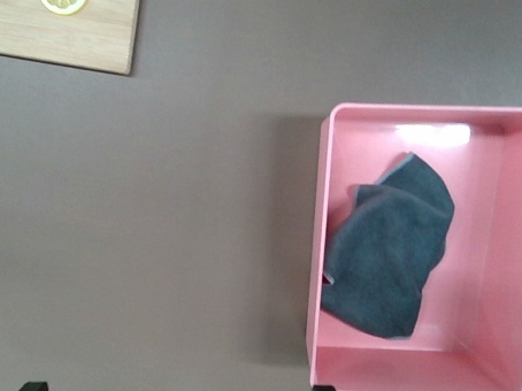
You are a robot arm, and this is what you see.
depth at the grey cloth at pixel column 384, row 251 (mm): 545
